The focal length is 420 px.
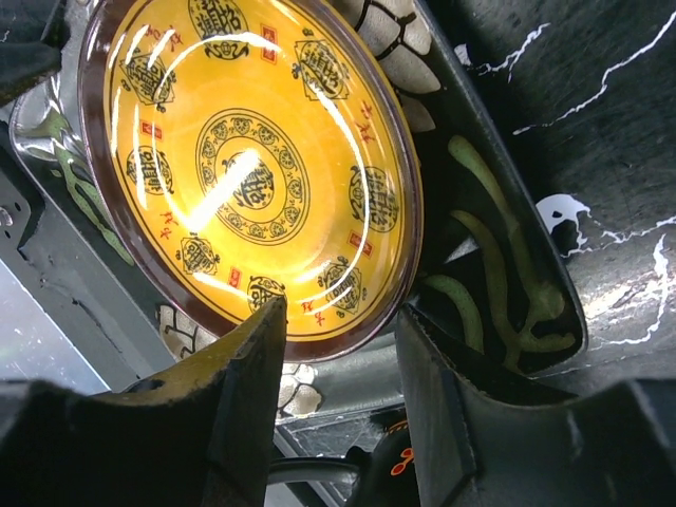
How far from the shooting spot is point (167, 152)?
17.5 centimetres

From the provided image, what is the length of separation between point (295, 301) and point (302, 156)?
0.064 metres

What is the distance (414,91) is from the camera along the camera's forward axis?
112 millimetres

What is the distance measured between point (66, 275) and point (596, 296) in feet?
1.050

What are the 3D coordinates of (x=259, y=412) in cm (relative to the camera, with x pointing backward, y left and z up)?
(-10.5, 2.1, -3.9)

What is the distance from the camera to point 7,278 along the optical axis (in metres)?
0.338

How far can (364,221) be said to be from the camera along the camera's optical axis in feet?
0.476

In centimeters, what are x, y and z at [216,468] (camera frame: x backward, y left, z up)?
(-7.1, 2.2, -3.6)

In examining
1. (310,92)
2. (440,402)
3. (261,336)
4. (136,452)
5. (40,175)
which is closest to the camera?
(136,452)

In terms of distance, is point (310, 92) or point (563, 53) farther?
point (310, 92)

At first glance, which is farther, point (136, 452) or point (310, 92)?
point (310, 92)

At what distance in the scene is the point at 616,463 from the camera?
0.116 feet

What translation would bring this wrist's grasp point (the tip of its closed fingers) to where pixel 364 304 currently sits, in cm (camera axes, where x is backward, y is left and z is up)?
(-1.0, -1.0, 0.1)

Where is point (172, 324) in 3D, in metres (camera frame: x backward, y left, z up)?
(-0.217, 0.089, -0.035)

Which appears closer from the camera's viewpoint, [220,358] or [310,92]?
[220,358]

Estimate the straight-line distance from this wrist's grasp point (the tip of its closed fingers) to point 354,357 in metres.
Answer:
0.036

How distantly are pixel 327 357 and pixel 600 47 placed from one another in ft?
0.459

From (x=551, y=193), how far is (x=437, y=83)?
5.1cm

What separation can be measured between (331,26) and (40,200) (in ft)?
0.803

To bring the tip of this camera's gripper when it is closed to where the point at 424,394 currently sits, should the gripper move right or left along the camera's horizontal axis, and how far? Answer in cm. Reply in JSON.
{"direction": "right", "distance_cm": 2.1}

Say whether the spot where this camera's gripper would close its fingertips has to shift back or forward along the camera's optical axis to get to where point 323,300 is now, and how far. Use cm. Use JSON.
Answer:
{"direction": "forward", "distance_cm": 2.1}

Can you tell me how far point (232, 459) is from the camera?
0.081 m

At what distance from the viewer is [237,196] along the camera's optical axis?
170mm

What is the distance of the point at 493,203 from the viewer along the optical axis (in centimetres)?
11.4

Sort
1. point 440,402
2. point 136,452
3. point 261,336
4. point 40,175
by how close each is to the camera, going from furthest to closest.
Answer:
point 40,175 > point 261,336 > point 440,402 > point 136,452

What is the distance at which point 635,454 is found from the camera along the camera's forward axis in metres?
0.033
